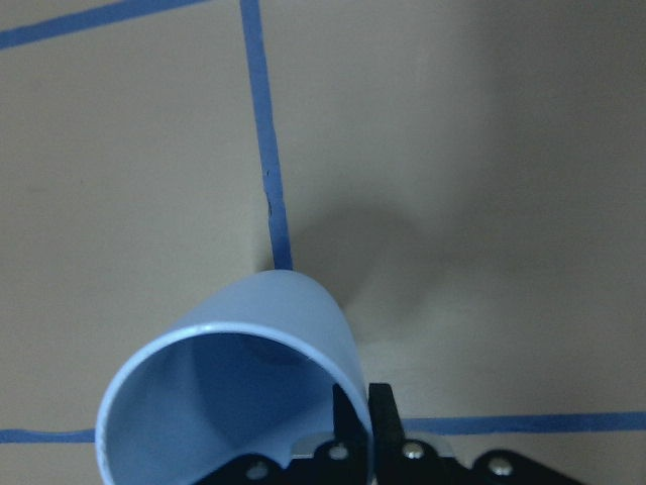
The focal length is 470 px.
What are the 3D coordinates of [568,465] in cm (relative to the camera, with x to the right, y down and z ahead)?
(13.1, 12.1, 25.1)

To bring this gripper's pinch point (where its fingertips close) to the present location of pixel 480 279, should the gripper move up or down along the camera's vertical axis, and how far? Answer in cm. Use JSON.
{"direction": "up", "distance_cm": 3.8}

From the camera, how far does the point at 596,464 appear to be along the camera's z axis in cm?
24.9

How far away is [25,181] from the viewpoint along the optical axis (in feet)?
0.929

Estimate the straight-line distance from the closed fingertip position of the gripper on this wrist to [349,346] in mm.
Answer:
22

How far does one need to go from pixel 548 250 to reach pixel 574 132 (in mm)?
60

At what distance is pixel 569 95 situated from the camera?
0.231 metres

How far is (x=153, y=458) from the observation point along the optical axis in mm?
145

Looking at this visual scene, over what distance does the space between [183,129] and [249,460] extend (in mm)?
205

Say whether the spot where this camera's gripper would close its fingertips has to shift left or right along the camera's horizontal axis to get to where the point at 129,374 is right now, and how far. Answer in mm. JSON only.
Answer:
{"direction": "left", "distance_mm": 67}

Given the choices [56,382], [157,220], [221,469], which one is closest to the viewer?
[221,469]

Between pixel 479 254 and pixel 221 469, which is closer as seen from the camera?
pixel 221 469

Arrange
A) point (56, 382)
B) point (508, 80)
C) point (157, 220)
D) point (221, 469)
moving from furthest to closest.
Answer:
point (56, 382) > point (157, 220) > point (508, 80) > point (221, 469)

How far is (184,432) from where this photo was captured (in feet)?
0.532

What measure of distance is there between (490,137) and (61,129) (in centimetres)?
24.4

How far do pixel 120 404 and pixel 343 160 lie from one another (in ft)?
0.537

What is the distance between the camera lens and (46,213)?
0.932ft

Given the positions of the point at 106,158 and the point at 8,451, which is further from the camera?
the point at 8,451

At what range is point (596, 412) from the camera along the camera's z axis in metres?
0.246

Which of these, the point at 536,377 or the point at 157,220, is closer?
the point at 536,377

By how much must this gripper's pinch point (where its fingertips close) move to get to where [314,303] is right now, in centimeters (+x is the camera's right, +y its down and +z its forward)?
(-1.7, -3.5, 1.7)

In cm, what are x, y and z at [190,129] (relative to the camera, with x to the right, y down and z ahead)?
(-7.8, -6.3, 26.4)

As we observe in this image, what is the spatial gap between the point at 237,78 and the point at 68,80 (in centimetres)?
10.3

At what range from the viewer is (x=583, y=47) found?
22.7cm

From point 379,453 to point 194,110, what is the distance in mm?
212

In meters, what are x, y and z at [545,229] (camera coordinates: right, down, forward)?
(0.112, -0.006, 0.240)

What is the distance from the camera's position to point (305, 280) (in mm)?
215
